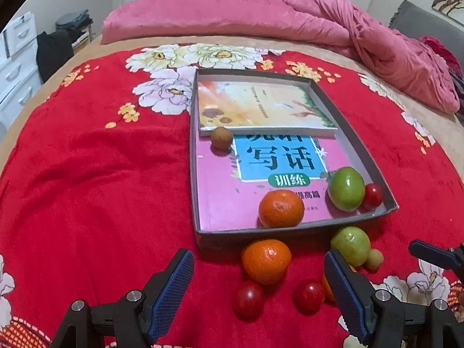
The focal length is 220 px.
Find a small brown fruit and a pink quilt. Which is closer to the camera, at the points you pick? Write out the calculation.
Small brown fruit: pixel (220, 137), depth ≈ 23.4 cm
Pink quilt: pixel (300, 22), depth ≈ 56.2 cm
Compare the depths: 23.4 < 56.2
Closer to the camera: small brown fruit
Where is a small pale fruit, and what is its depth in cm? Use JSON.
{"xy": [374, 259], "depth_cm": 20.2}
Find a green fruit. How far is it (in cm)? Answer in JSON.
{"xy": [346, 183], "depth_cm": 21.5}
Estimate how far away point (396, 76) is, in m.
0.54
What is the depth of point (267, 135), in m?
0.28
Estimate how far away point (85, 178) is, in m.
0.20
